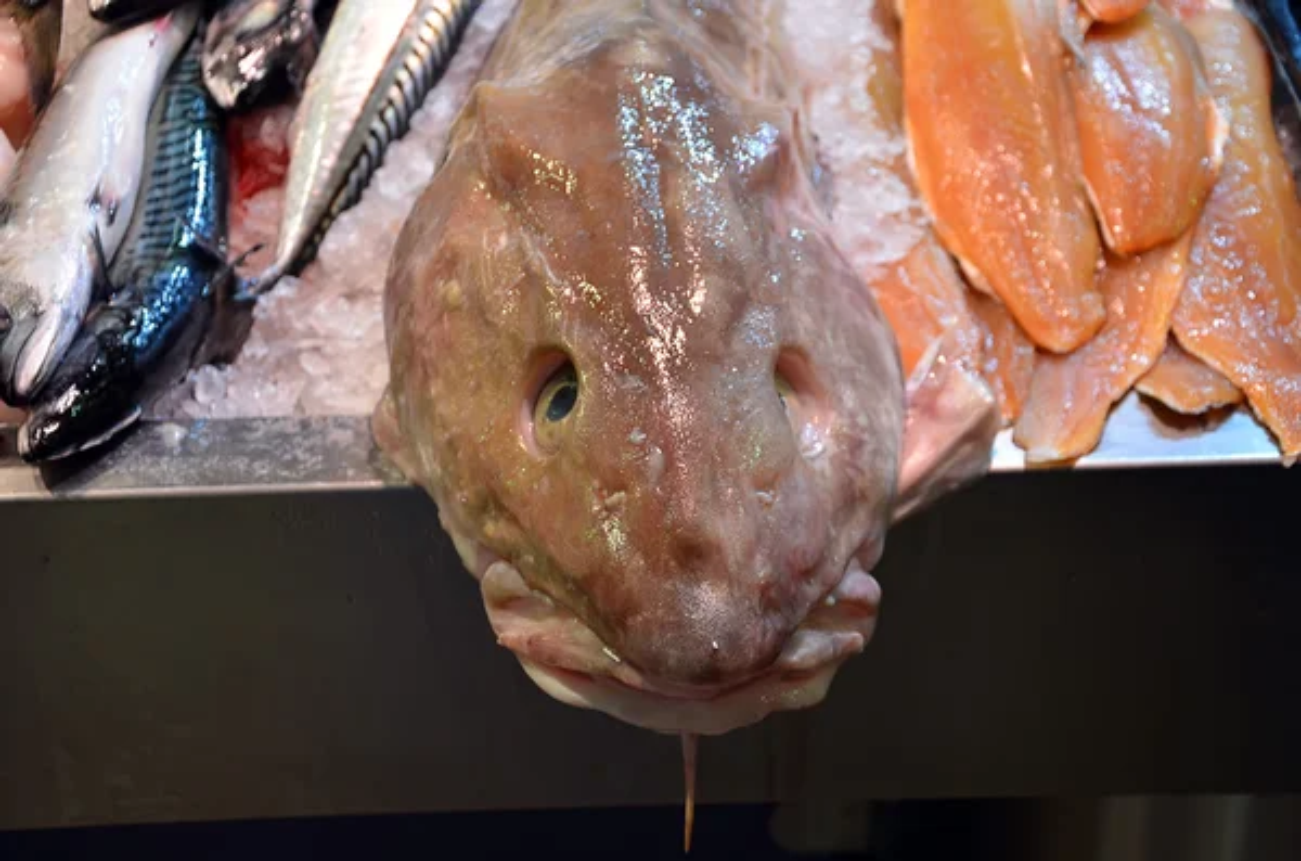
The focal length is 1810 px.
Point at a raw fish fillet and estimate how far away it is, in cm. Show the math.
Pixel: (1104, 356)
Edge pixels: (1033, 460), (1187, 235)
Apparent size = √((1187 - 1033)² + (460 - 235)²) = 273 px
Physical size ≈ 11.0 cm
Distance = focal length × physical size / apparent size = 1810 × 11.0 / 273 = 72.9 cm
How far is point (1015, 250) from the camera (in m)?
0.74
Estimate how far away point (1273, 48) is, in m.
0.84
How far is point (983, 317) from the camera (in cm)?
74.7
